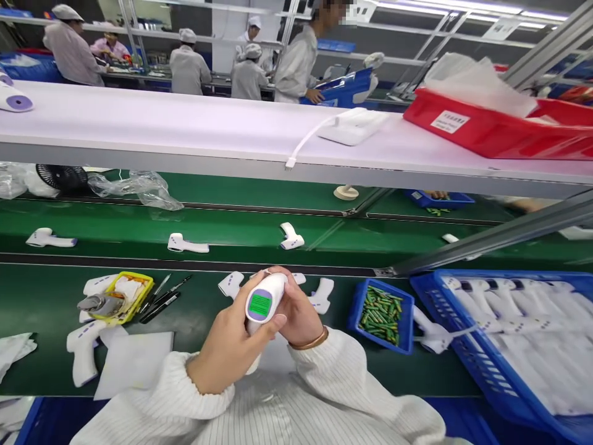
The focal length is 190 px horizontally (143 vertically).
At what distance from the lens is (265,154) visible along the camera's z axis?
25.3 centimetres

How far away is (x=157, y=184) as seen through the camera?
714 millimetres

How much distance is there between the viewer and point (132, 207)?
0.768 metres

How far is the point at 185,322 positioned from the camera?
0.445m

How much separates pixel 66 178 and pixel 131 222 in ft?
1.095

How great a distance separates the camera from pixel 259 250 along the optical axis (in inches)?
26.50

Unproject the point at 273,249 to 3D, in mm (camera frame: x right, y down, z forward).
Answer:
(-84, 129, 699)

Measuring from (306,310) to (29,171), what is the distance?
1.130 m

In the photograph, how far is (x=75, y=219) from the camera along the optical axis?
58.8 cm

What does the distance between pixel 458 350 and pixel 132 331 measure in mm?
877

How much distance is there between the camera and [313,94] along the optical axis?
162.9 cm

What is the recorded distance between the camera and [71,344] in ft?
1.011

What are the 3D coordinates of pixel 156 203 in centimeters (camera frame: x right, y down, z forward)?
(-55.3, -10.3, 65.6)

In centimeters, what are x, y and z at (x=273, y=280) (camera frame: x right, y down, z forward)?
(-3.1, 10.3, 25.8)

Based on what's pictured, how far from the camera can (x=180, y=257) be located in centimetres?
57.4

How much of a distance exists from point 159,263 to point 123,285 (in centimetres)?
14.2
